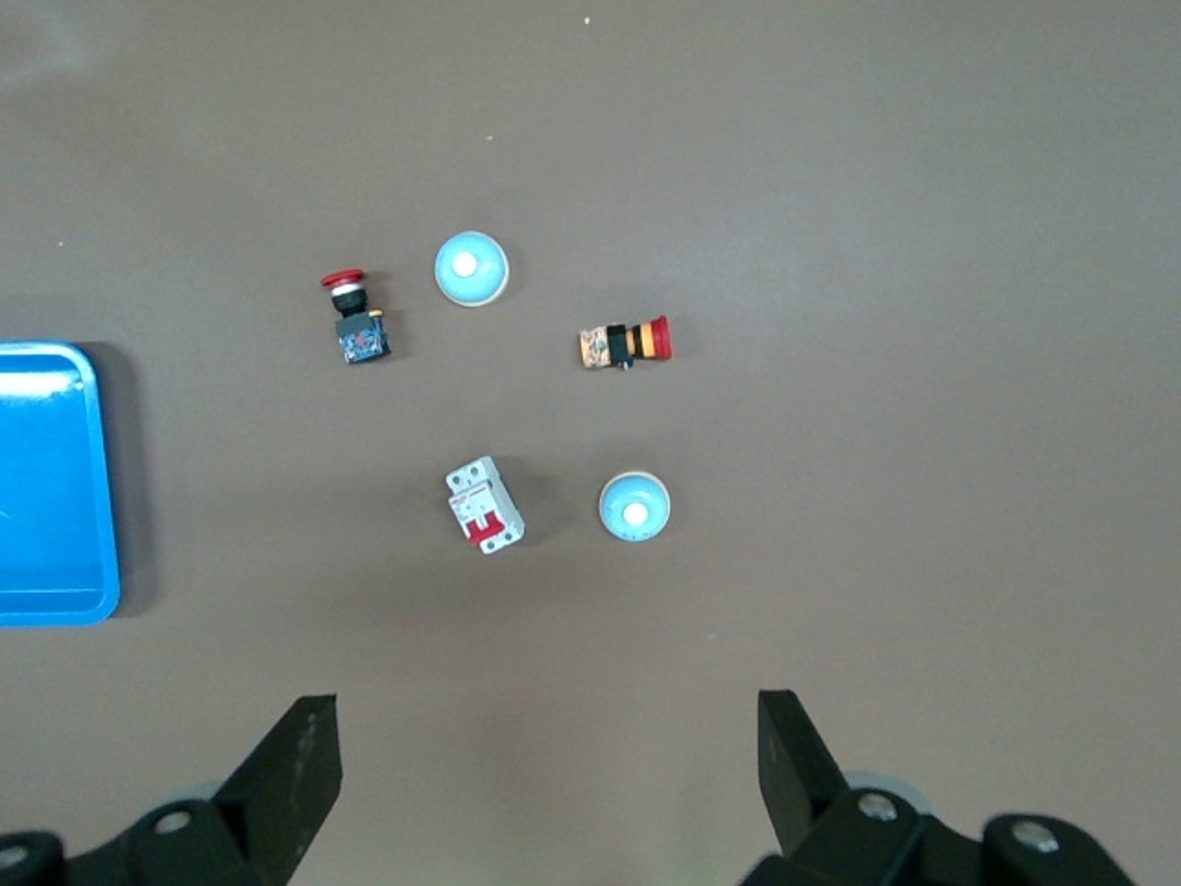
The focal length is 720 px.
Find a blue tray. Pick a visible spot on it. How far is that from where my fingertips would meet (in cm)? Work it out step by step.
Where the fingertips would meet: at (547, 705), depth ~ 16.4 cm
Blue tray: at (59, 567), depth ~ 68.3 cm
Ahead = object depth - fingertip depth = 68.3 - 16.4 = 51.9 cm
Right of the fingertips ~ -50.6 cm
Down from the fingertips ~ 5.8 cm
Total distance = sqrt(ahead**2 + right**2 + down**2) = sqrt(51.9**2 + (-50.6)**2 + 5.8**2) = 72.7 cm
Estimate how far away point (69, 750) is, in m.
0.71
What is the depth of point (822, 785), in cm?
11.4
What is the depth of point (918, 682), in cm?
66.8
